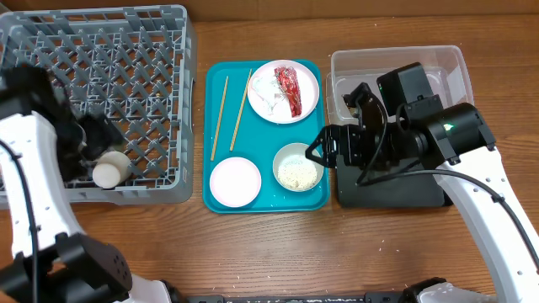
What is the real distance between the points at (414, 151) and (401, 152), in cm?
8.2
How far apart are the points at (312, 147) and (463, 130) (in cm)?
25.0
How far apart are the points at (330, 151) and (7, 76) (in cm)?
48.6
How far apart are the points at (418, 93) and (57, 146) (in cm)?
52.6
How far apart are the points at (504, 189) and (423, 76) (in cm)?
17.4
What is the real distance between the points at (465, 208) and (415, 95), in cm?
15.6
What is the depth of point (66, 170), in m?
0.646
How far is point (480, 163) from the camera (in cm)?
43.3
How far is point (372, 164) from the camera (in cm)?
60.7
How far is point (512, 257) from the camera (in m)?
0.399
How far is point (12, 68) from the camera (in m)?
0.560
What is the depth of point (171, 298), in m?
0.690
